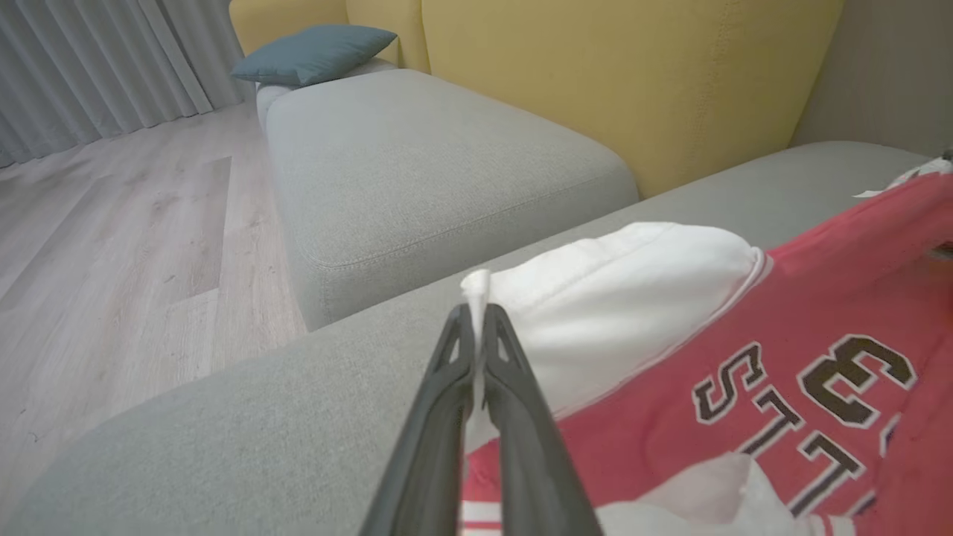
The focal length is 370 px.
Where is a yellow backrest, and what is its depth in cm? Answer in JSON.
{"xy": [595, 74], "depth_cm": 65.4}
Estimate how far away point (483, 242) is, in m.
0.51
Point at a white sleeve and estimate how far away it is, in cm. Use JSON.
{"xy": [618, 298], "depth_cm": 12.4}
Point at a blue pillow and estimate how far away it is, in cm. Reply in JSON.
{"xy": [313, 52], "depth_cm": 126.8}
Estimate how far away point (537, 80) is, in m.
0.81
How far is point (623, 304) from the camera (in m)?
0.12
